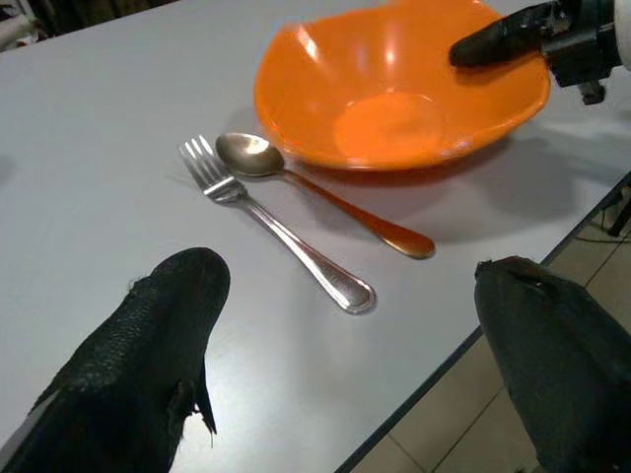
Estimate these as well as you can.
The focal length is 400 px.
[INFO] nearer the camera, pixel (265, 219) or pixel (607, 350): Pixel (607, 350).
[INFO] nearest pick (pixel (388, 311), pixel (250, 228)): Pixel (388, 311).
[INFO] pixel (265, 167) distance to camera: 28.5 cm.
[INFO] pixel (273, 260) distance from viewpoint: 22.6 cm.
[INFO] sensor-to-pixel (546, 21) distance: 23.0 cm.
